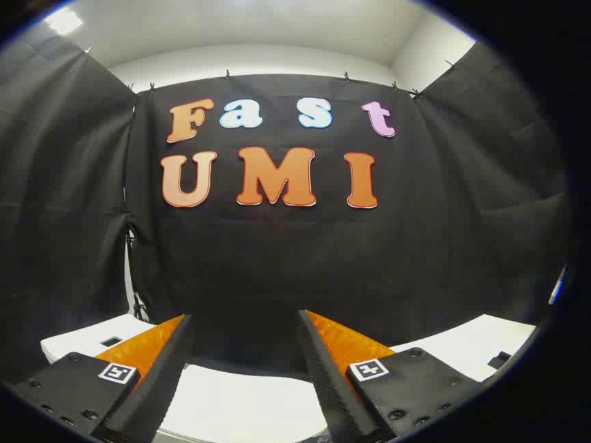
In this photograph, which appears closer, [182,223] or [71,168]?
[71,168]

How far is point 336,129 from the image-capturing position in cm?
115.1

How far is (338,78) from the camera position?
1.20 meters

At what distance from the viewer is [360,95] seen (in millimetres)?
1180

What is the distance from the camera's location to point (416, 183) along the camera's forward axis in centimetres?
114.6

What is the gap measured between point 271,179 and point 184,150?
23.44 inches

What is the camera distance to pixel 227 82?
1.20 meters

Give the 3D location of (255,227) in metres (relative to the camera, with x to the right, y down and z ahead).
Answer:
(-0.205, 0.035, 1.135)

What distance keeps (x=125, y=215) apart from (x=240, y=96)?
46.69 inches

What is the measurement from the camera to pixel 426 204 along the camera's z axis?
1.14 meters

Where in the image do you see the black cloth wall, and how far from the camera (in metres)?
(281, 266), 1.141 metres

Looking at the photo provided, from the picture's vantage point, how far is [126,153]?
108.7cm

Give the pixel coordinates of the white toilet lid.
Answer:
[240,409]

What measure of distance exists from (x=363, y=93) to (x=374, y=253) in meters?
1.16

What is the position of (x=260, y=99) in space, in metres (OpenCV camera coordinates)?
(-0.178, -0.893, 1.179)

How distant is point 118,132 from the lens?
3.221 ft

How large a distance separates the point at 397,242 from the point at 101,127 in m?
1.93

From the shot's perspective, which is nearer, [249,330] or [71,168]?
[71,168]
